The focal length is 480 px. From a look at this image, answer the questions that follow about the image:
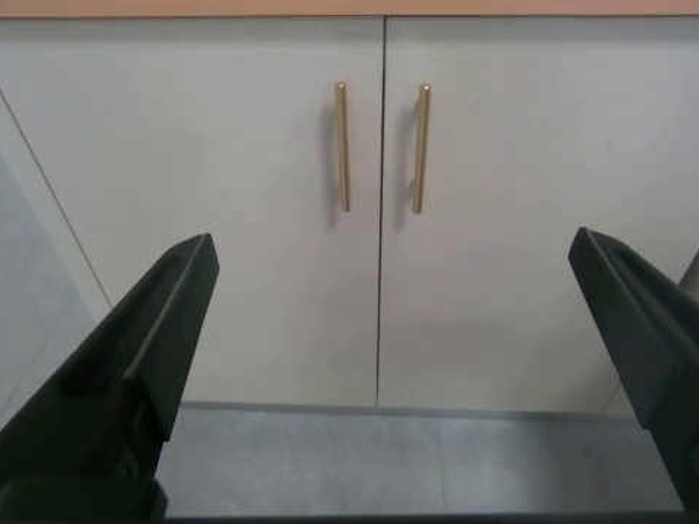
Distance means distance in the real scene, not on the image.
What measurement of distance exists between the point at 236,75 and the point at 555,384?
60.0 cm

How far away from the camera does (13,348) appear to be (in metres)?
0.50

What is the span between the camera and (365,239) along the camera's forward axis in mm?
522

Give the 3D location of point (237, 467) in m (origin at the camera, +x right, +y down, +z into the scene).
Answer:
(-0.186, 0.341, 0.792)

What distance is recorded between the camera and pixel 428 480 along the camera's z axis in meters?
0.77

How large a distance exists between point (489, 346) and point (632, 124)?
1.086 ft

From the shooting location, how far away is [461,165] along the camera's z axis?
454 mm

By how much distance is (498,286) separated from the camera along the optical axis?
22.10 inches

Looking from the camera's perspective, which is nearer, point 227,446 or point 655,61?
point 655,61

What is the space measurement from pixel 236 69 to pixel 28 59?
0.579ft

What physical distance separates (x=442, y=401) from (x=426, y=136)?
0.47 metres

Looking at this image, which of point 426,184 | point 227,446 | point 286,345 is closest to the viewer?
point 426,184

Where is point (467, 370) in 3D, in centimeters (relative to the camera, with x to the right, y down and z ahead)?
(16.9, 15.5, 68.1)

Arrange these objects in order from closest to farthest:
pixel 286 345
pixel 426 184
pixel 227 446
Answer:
1. pixel 426 184
2. pixel 286 345
3. pixel 227 446

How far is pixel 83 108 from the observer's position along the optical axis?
43.5 centimetres

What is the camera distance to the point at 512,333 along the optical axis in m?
0.62

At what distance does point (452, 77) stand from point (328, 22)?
11.0 centimetres

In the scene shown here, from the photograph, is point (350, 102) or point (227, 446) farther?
point (227, 446)

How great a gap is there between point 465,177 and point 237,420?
61.7 cm

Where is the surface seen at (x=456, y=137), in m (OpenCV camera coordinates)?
(0.098, -0.113, 0.436)

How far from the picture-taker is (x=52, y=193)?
0.50m

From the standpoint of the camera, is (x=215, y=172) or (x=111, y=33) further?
(x=215, y=172)

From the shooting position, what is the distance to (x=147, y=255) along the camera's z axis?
554 mm
